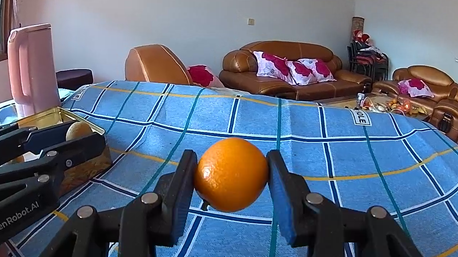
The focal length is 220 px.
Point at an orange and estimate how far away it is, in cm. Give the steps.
Position in the image: (232, 171)
Edge pixels: (203, 153), (259, 195)
Size in pixels = sqrt((259 - 203)^2 + (195 - 153)^2) = 70 px
Actual size ≈ 3.4 cm
Distance = focal length * actual size / size in pixels = 220 * 3.4 / 70 = 10.7 cm
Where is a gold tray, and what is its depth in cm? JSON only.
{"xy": [78, 175], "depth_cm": 22.4}
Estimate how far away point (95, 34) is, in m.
2.082
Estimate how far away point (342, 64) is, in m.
3.775
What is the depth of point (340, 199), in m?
0.225
